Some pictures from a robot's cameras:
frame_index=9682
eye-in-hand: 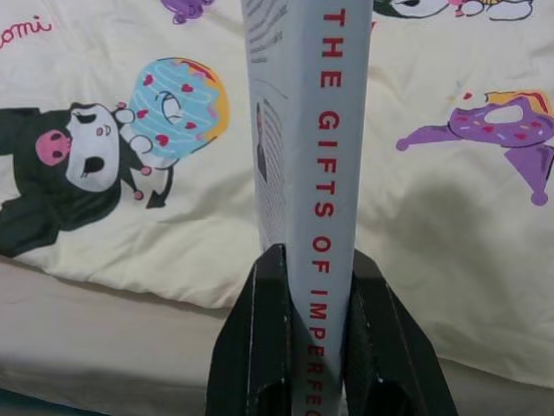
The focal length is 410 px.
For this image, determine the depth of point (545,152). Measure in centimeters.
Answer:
Approximately 32.9 cm.
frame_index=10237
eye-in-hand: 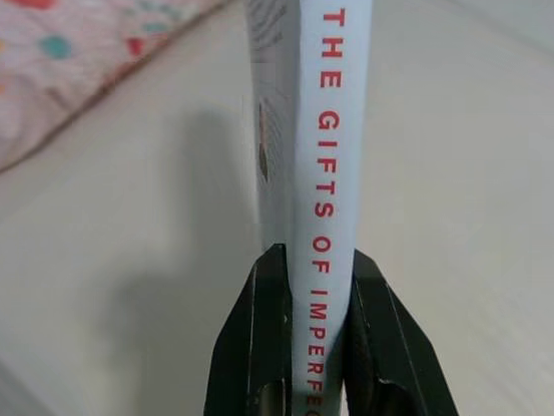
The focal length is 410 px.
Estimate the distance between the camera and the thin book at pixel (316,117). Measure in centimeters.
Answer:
Approximately 6.8 cm.
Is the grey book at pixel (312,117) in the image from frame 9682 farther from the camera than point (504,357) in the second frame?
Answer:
No.
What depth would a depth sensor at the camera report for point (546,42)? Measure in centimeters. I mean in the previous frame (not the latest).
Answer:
Approximately 38.9 cm.
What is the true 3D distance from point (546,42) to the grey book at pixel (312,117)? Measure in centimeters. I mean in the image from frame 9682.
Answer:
Approximately 42.9 cm.
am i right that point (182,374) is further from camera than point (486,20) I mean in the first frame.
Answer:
No.
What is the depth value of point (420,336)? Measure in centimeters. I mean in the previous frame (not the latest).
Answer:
Approximately 7.2 cm.
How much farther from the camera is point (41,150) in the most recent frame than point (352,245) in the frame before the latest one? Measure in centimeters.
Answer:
32.5 cm.
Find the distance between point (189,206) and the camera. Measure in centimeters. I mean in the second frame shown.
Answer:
Approximately 37.1 cm.
